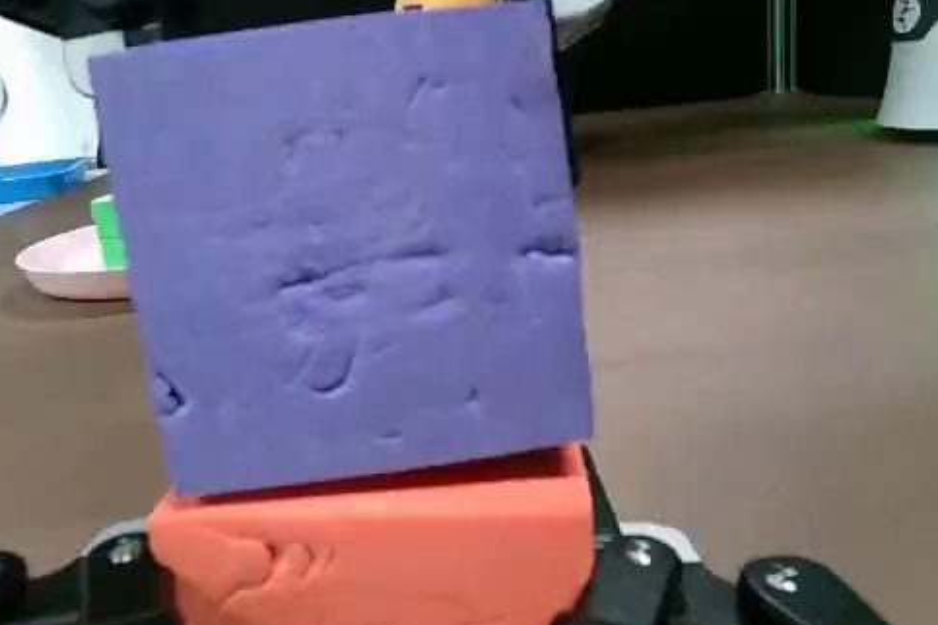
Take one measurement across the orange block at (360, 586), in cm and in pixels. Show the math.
Real size ≈ 5.5 cm
Edge pixels: (179, 609), (593, 557)
Size in pixels = √((593 − 179)² + (609 − 557)²) = 417 px
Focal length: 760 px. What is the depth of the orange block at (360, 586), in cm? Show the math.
Depth = focal length × real size ÷ size in pixels = 760 × 5.5 ÷ 417 = 10.0 cm
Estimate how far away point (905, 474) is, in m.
0.202
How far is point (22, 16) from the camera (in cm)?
14.1
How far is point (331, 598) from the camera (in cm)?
9.8
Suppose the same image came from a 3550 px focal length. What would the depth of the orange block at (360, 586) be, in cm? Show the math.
Depth = focal length × real size ÷ size in pixels = 3550 × 5.5 ÷ 417 = 46.8 cm
